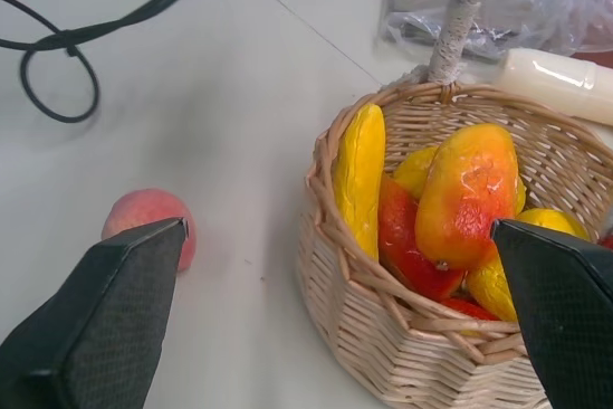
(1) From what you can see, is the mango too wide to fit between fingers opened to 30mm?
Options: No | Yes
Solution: Yes
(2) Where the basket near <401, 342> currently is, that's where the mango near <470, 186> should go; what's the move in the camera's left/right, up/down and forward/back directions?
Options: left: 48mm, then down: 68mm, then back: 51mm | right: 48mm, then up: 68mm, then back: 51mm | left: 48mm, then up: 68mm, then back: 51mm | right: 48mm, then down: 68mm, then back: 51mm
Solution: left: 48mm, then down: 68mm, then back: 51mm
